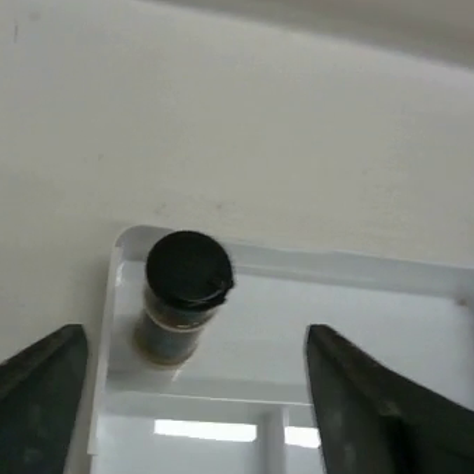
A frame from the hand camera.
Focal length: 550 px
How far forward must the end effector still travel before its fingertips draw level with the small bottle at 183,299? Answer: Approximately 6.6cm
